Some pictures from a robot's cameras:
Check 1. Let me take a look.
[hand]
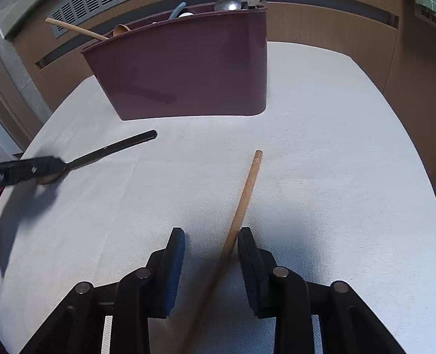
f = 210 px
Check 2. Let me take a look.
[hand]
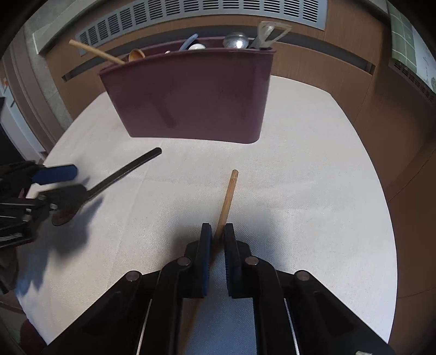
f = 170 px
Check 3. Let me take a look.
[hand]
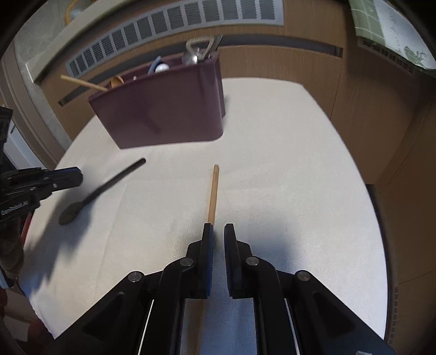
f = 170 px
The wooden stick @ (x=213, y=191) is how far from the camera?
16.7 centimeters
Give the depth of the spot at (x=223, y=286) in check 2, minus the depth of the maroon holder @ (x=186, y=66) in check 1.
-5.2 centimeters
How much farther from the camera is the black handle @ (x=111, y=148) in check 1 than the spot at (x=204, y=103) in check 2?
4.8 centimeters
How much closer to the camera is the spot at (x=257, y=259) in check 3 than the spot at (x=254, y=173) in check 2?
7.9 centimeters
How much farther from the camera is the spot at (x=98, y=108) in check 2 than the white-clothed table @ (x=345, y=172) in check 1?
14.1 centimeters
